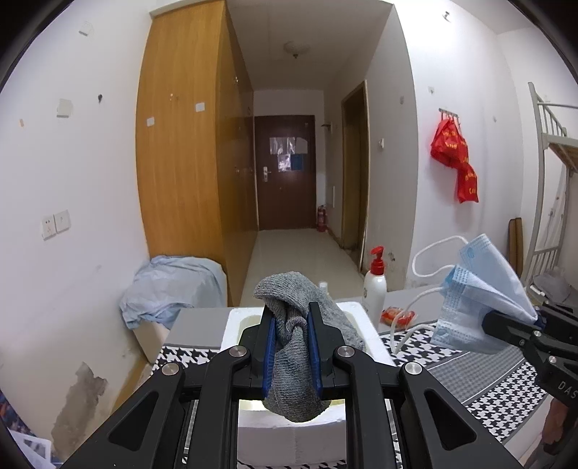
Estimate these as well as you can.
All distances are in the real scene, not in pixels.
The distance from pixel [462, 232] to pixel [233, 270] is 186.5 centimetres.
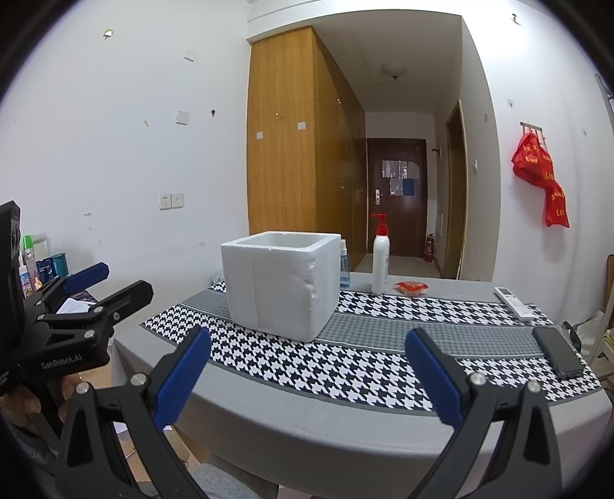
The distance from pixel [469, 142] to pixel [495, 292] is 177.6 centimetres.
